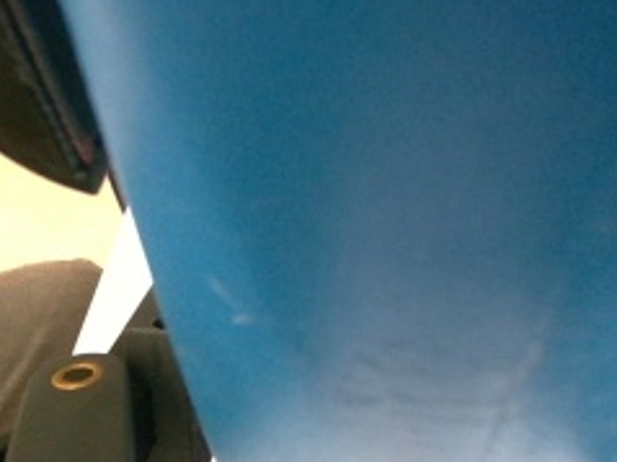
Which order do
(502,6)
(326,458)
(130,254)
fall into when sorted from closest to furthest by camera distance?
(502,6)
(326,458)
(130,254)

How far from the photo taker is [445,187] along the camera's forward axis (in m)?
0.042

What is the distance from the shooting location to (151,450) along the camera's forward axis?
0.076 meters

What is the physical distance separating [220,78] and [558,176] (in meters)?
0.025

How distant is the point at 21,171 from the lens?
55.51 inches

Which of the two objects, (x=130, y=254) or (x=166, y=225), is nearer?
(x=166, y=225)

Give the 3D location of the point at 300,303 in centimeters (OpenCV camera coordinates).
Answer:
(-0.1, 0.7, 5.2)

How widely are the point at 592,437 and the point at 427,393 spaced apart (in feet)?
0.074

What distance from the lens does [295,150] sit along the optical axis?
0.136 ft

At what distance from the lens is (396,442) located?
0.066 meters

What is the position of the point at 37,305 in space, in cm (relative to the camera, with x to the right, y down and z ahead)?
(-21.8, 6.0, 45.1)

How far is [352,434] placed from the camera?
0.066m

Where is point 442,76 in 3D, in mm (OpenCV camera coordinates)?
(9, -10, 37)

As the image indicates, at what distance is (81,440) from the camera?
63 mm

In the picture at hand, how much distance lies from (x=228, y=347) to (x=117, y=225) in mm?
1307

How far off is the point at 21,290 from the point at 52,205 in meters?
0.957

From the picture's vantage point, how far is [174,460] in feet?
0.255

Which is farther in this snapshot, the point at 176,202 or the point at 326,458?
the point at 326,458

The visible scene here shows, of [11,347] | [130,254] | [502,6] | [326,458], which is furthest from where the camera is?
[11,347]

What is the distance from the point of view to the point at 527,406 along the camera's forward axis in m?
0.060

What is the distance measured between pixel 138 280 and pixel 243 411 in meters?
0.310
